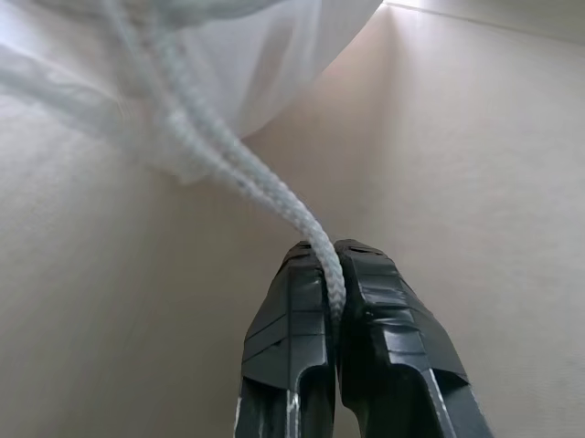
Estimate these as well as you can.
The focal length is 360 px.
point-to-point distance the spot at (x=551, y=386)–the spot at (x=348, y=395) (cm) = 6.8
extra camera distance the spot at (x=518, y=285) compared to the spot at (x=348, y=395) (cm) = 5.0
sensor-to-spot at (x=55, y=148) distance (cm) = 13.5
